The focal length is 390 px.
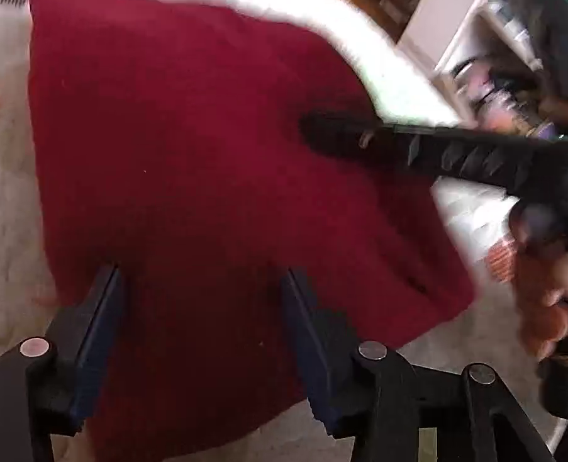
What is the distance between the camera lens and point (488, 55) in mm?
1502

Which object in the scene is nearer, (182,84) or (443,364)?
(182,84)

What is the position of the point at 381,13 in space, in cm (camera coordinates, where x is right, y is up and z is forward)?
(61.8, 120.4, 194.3)

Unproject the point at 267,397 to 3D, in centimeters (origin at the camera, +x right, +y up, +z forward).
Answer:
(-0.3, -5.7, 12.6)

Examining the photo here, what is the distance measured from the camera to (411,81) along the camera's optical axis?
15.33 inches

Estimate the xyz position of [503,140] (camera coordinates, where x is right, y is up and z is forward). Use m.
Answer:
(0.082, 0.029, 0.123)

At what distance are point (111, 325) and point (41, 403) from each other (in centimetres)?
3.6

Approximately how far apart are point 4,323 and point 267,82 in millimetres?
174

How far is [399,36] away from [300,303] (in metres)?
2.091

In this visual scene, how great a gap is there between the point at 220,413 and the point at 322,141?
12.2 cm

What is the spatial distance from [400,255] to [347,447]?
9.3 cm

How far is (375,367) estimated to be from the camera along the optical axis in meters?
0.079

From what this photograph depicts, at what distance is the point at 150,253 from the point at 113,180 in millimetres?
34

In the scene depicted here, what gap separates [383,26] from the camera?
182.2 centimetres

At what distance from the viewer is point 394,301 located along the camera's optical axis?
158 mm

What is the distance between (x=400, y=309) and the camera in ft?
0.520

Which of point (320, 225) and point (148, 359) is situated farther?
point (320, 225)

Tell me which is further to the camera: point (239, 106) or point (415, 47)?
point (415, 47)

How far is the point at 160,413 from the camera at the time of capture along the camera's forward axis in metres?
0.113

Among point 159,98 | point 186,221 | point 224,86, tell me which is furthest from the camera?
point 224,86

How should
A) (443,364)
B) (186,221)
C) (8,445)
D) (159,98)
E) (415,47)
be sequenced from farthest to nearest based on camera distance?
(415,47) > (443,364) > (159,98) > (186,221) > (8,445)

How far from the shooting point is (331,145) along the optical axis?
0.175 m

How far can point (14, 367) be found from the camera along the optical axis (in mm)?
62
